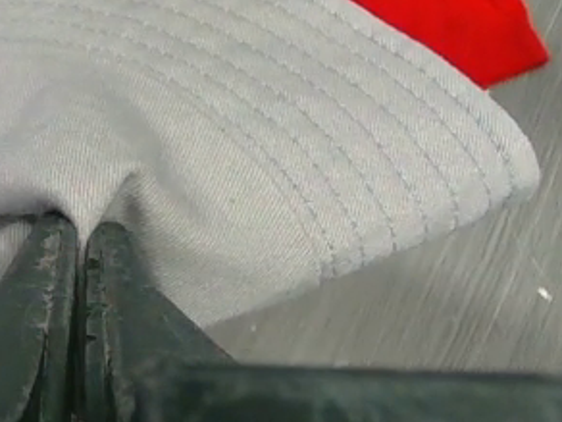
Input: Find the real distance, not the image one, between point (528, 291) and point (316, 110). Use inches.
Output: About 15.1 inches.
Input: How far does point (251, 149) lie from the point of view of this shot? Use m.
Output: About 0.161 meters.
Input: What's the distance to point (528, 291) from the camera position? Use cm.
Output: About 52.1 centimeters.
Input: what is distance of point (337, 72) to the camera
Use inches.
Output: About 6.8 inches.
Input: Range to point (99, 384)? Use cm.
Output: About 7.7 centimeters.
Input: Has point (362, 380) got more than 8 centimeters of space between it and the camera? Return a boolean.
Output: False
